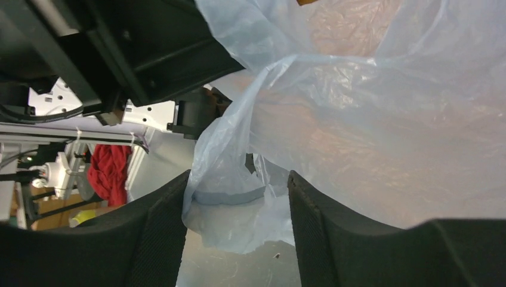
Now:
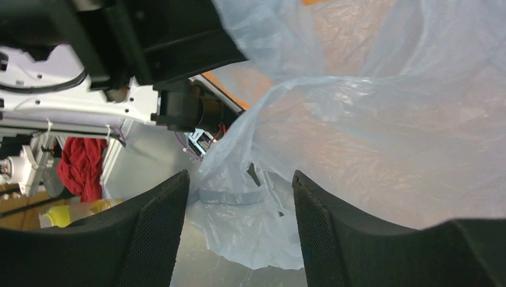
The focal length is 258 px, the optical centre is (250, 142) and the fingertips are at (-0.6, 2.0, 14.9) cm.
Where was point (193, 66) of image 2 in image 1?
[190, 80]
